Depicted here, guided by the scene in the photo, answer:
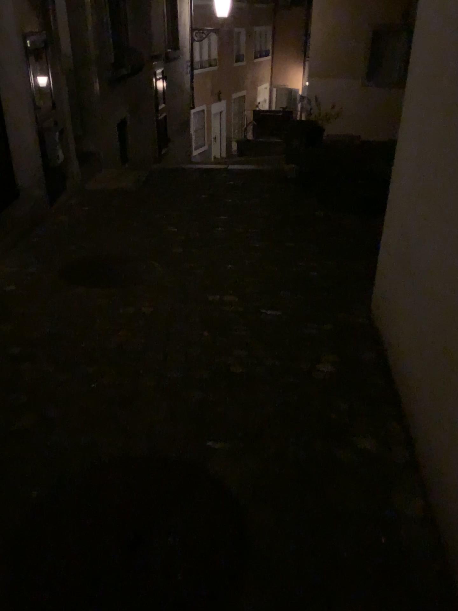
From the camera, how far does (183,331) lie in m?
2.76

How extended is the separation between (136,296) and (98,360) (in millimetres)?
784

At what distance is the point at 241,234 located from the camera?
4.55 metres

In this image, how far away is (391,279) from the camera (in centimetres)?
241

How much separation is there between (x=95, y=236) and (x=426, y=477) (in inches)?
133

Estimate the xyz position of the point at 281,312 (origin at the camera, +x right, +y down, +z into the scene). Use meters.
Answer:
(0.32, 0.08, 3.02)

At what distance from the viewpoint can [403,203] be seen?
224 centimetres

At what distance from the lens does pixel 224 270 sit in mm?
3668

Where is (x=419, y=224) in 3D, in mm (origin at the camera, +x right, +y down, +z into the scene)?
(750, -291, 1971)

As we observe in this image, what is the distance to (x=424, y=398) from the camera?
178 centimetres

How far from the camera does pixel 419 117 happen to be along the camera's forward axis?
6.66ft

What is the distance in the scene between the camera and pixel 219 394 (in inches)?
88.3

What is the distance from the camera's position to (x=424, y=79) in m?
1.98

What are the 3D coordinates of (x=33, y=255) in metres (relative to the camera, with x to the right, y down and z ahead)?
(-1.46, -0.33, 3.78)
